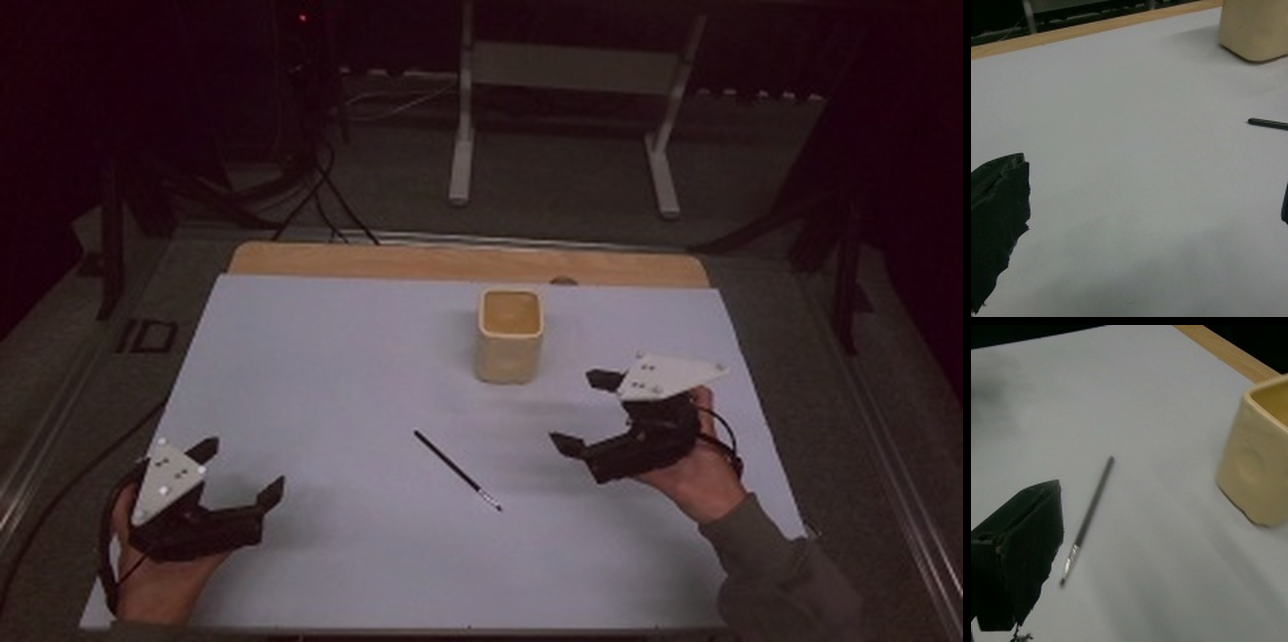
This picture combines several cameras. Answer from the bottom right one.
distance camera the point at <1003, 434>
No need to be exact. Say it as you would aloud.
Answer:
Thirty-six centimetres.
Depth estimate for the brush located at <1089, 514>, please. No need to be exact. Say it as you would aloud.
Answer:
Twenty-eight centimetres.
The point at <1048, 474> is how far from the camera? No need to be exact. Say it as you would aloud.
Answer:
Thirty-two centimetres.
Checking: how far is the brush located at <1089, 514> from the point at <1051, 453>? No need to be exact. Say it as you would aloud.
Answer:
Ten centimetres.
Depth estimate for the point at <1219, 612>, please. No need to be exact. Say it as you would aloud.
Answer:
Twenty-two centimetres.
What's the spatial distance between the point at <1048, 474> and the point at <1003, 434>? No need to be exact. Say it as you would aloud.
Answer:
Nine centimetres.
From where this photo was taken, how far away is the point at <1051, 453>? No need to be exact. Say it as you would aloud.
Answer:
Thirty-four centimetres.
